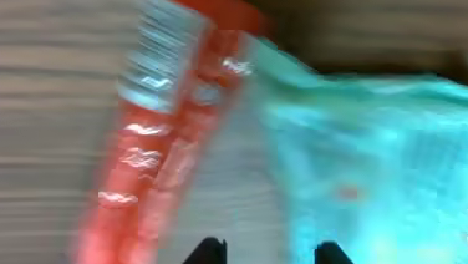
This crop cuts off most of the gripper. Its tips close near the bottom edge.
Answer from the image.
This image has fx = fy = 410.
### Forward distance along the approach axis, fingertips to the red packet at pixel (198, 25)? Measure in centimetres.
4.9

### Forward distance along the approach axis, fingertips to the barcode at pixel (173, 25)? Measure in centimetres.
4.8

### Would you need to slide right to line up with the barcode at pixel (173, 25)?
no

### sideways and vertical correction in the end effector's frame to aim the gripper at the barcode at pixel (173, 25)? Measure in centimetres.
3.0 left; 4.5 up

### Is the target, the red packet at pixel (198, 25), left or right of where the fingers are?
left

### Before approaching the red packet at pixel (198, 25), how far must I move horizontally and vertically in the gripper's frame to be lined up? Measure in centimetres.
2.3 left; 4.5 up

